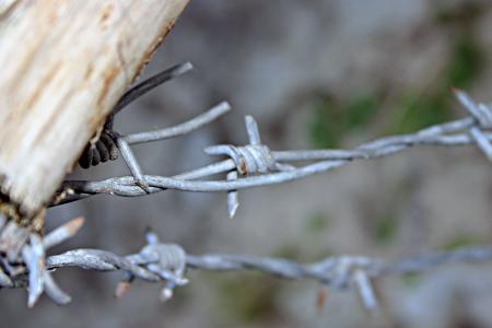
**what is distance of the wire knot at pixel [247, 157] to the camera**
32.1 centimeters

